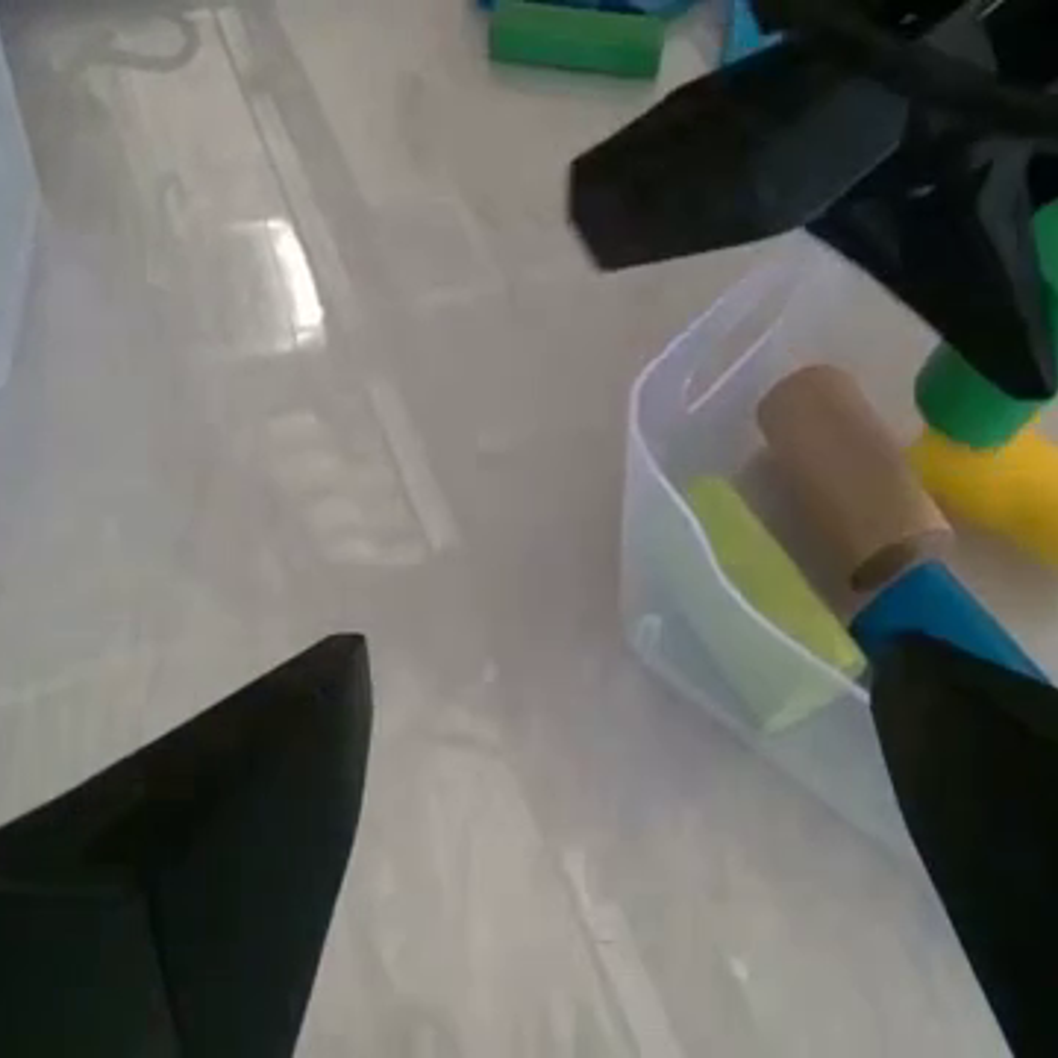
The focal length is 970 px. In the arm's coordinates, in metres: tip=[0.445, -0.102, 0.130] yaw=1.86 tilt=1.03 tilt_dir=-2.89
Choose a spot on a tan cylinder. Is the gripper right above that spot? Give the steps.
Tan cylinder: pixel (859, 495)
Where the gripper would land: (533, 980)
Gap right in the image ≈ 0.086 m
Gap up in the image ≈ 0.115 m
Image right, in the arm's axes = (cos(yaw), sin(yaw)) = (cos(1.86), sin(1.86)) = (-0.285, 0.958)
Image up, in the arm's axes = (-sin(yaw), cos(yaw)) = (-0.958, -0.285)
Move = gap right · image right + gap up · image up = 0.086 · (-0.285, 0.958) + 0.115 · (-0.958, -0.285) = (-0.135, 0.050) m
New position = tip + move = (0.445, -0.102) + (-0.135, 0.050) = (0.310, -0.052) m
Length of the move = √((-0.135)² + 0.050²) = 0.144 m
Lined up (within 0.02 m)? 0.144 ≥ 0.02, so no
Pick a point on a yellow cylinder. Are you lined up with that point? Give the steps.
Yellow cylinder: pixel (1024, 489)
Where the gripper would land: (533, 980)
Gap right in the image ≈ 0.137 m
Gap up in the image ≈ 0.122 m
Image right, in the arm's axes = (cos(yaw), sin(yaw)) = (cos(1.86), sin(1.86)) = (-0.285, 0.958)
Image up, in the arm's axes = (-sin(yaw), cos(yaw)) = (-0.958, -0.285)
Move = gap right · image right + gap up · image up = 0.137 · (-0.285, 0.958) + 0.122 · (-0.958, -0.285) = (-0.156, 0.096) m
New position = tip + move = (0.445, -0.102) + (-0.156, 0.096) = (0.289, -0.006) m
Length of the move = √((-0.156)² + 0.096²) = 0.183 m
Lined up (within 0.02 m)? 0.183 ≥ 0.02, so no
